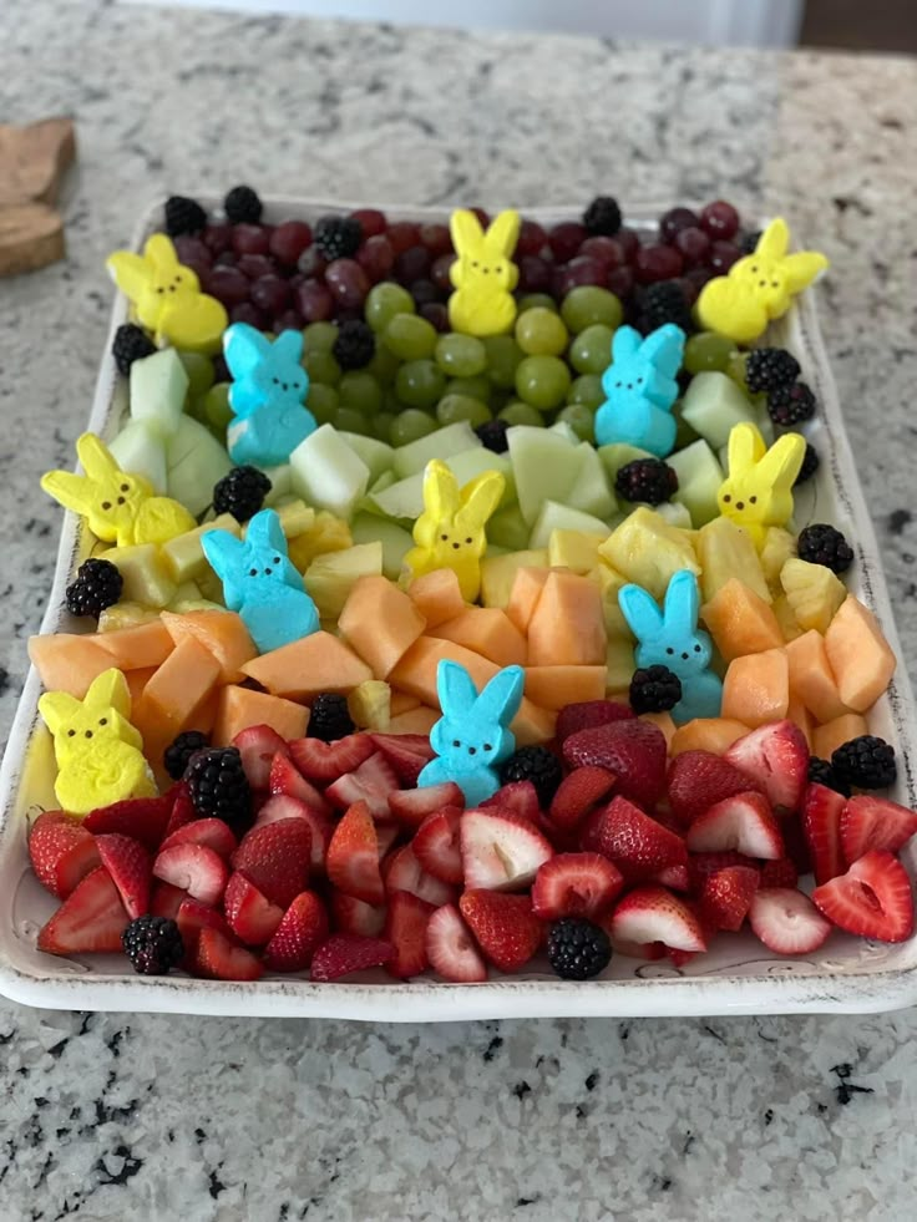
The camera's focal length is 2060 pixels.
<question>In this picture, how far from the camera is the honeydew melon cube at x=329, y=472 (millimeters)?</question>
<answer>The honeydew melon cube at x=329, y=472 sits 822 millimeters from the camera.</answer>
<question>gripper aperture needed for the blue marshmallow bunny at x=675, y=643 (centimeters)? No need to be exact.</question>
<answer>The real width of the blue marshmallow bunny at x=675, y=643 is roughly 3 centimeters.</answer>
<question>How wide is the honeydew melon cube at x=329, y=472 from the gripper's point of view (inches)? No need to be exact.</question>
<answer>The true width of the honeydew melon cube at x=329, y=472 is 1 inch.</answer>
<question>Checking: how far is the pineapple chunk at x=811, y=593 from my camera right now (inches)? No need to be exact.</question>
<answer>From the lens, the pineapple chunk at x=811, y=593 is about 31 inches away.</answer>
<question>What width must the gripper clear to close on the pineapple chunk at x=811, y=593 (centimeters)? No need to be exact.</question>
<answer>The real-world width of the pineapple chunk at x=811, y=593 is close to 2 centimeters.</answer>
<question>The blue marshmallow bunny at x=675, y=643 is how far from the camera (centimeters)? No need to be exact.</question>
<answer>From the viewpoint of this photo, the blue marshmallow bunny at x=675, y=643 is 77 centimeters away.</answer>
